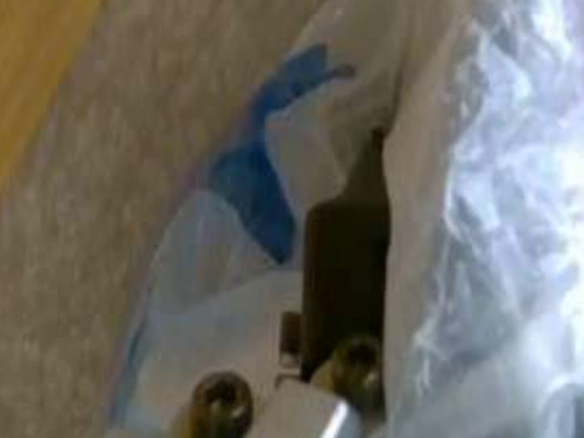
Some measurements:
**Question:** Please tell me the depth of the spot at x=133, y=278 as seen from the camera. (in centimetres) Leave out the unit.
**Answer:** 34.3

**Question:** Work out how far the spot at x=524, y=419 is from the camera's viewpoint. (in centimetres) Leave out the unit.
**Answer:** 8.8

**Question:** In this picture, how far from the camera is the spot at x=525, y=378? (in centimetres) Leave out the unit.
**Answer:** 8.8

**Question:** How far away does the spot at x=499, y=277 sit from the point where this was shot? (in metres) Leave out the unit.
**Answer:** 0.089

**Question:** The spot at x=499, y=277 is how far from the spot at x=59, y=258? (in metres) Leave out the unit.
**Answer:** 0.285

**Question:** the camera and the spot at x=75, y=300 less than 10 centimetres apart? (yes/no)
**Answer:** No.

